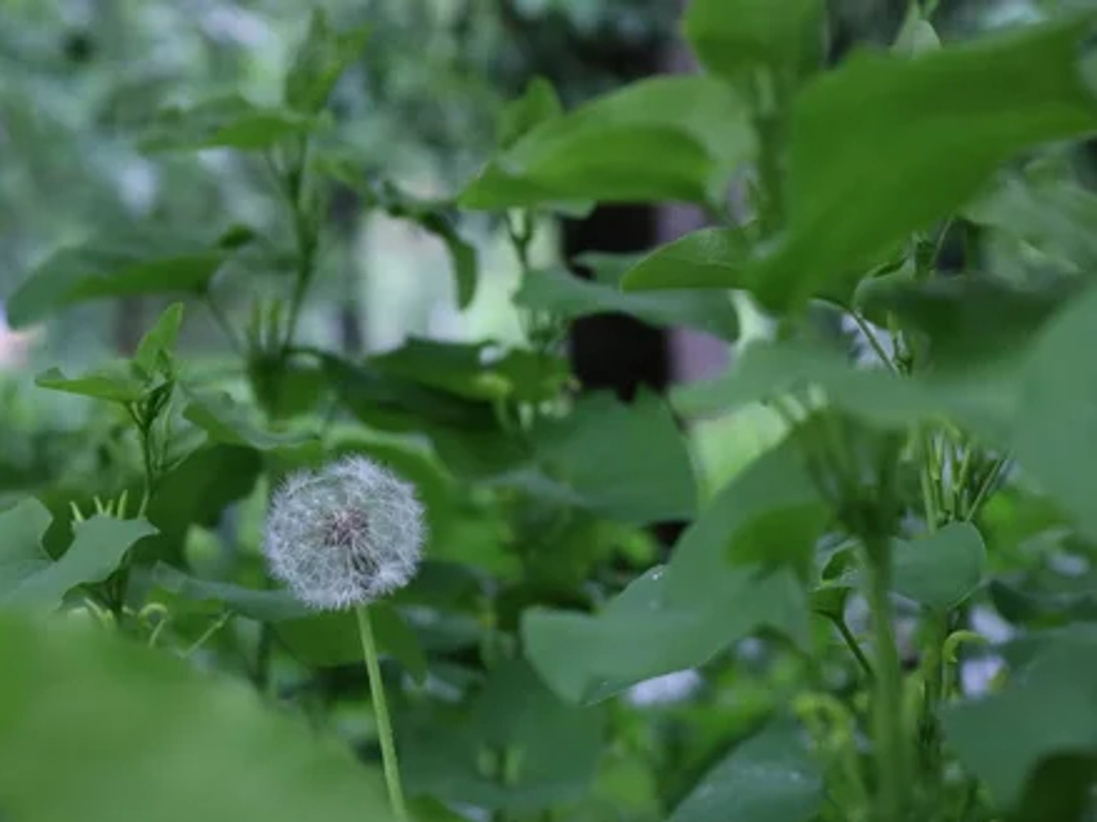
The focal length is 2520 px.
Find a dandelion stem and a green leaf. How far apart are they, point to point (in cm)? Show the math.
Dandelion stem: at (383, 718), depth ≈ 63.8 cm
Green leaf: at (870, 386), depth ≈ 47.4 cm
Difference across the image ≈ 11.8 cm
Depth difference = 63.8 − 47.4 = 16.4 cm
Total distance = √(difference across the image² + depth difference²) = √(11.8² + 16.4²) = 20.2 cm
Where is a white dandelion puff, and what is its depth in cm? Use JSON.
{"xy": [346, 533], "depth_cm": 69.1}
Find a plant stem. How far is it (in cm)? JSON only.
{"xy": [890, 755], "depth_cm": 50.7}
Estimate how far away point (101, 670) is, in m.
0.441
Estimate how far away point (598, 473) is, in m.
0.918
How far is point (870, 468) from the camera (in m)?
0.528
